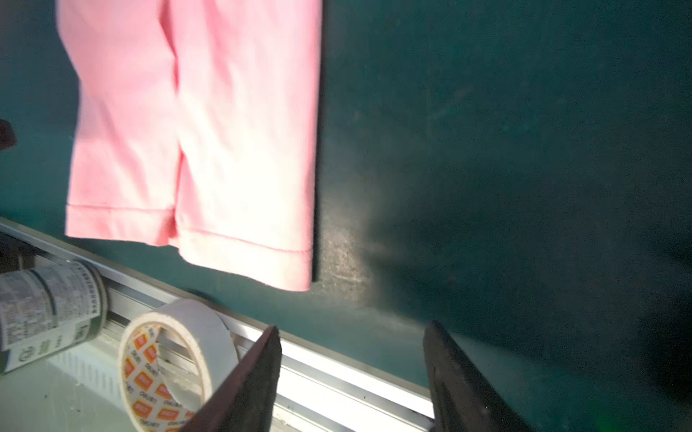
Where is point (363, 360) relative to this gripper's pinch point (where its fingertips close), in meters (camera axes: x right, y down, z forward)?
(0.012, 0.038, 0.052)

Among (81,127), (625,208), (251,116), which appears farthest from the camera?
(81,127)

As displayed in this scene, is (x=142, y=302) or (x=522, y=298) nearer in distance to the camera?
(x=522, y=298)

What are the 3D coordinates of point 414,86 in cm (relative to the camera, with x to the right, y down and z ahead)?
(3.5, -5.7, 12.5)

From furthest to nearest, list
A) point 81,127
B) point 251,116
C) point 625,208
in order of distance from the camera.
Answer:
point 81,127, point 251,116, point 625,208

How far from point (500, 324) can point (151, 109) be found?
0.822 feet

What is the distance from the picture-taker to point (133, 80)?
17.5 centimetres

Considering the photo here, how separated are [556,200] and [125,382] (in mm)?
294

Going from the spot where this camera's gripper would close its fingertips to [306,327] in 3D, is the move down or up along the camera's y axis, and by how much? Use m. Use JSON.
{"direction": "down", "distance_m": 0.024}

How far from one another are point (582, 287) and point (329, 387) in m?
0.146

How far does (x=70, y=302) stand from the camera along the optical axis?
196mm

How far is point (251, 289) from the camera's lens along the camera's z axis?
0.168 metres

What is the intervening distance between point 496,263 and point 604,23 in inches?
4.15

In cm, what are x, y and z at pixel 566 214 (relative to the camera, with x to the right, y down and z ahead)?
(10.0, 0.5, 11.0)

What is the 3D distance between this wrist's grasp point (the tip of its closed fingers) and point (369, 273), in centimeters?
5.0

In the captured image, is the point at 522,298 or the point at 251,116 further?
the point at 251,116

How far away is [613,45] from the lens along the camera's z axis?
0.100m

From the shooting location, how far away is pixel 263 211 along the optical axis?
0.148 m

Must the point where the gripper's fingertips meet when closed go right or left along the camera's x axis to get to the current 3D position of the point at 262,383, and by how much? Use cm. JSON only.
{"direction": "left", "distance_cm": 2.5}

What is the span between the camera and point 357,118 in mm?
136

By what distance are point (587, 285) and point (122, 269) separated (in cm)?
32.0

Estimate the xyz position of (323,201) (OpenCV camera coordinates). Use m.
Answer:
(-0.013, -0.001, 0.146)

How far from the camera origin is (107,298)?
221mm

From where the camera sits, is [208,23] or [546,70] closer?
[546,70]

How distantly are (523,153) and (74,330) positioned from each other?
0.338 m

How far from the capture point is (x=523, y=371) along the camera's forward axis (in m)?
0.120

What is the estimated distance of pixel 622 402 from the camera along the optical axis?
0.109 metres
